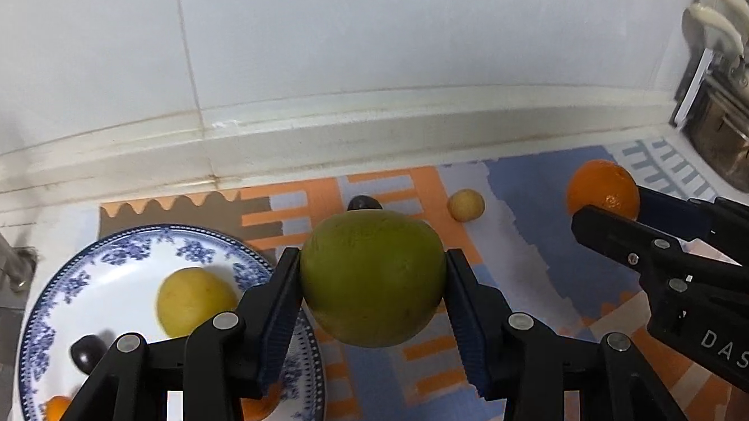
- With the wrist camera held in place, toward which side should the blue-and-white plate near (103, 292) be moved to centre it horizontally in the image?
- right
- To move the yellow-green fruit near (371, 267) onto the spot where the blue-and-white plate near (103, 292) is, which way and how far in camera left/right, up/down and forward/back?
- left by 0.186 metres, down by 0.059 metres and forward by 0.081 metres
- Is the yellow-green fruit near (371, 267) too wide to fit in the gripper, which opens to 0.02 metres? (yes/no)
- yes
